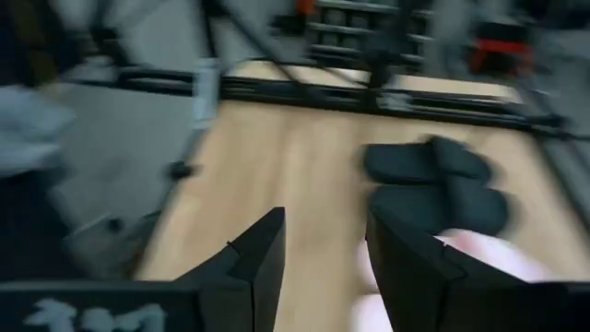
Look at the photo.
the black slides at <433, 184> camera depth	47.3 cm
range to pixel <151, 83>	69.8 cm
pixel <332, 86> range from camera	72.1 cm
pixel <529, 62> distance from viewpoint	224.4 cm
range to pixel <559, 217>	53.3 cm
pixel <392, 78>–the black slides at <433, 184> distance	26.2 cm
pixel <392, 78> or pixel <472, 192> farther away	pixel <392, 78>
